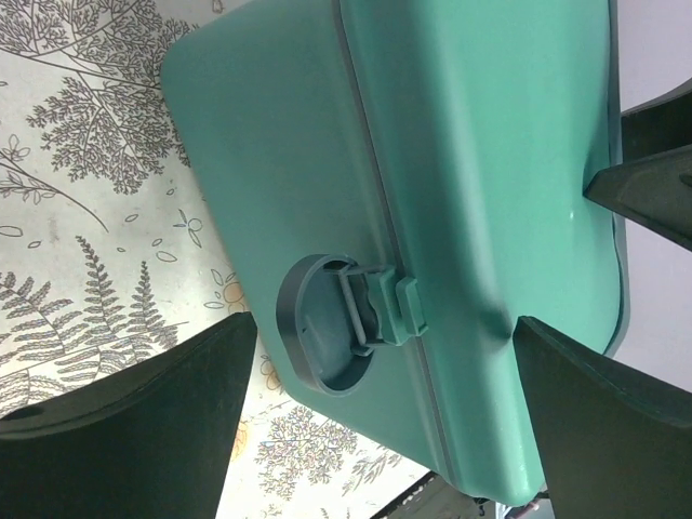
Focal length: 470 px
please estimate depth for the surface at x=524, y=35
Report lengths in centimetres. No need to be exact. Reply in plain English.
The z-distance from the camera to the surface at x=524, y=35 is 14 cm.
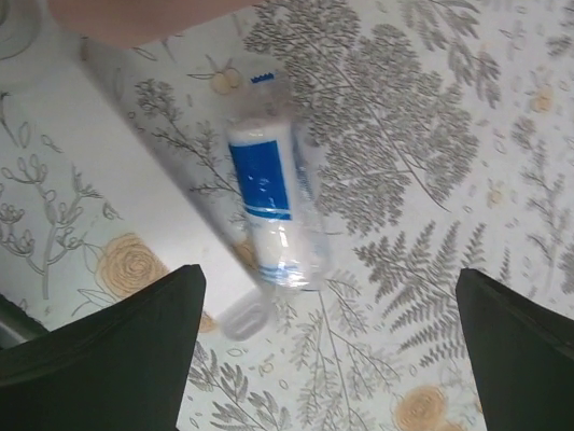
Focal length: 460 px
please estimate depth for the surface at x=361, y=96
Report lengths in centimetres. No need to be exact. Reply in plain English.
The z-distance from the camera to the surface at x=361, y=96 is 25 cm.
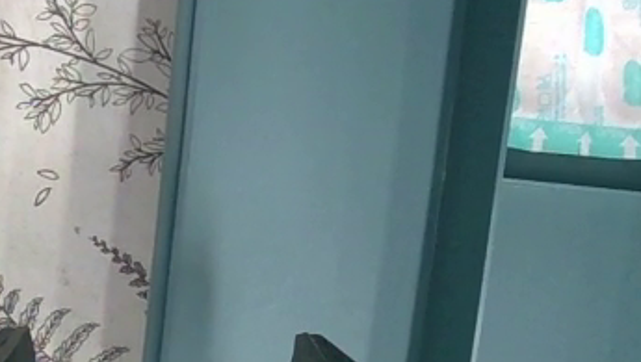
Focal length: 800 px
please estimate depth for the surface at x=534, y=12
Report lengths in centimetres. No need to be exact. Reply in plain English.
The z-distance from the camera to the surface at x=534, y=12 is 22 cm.
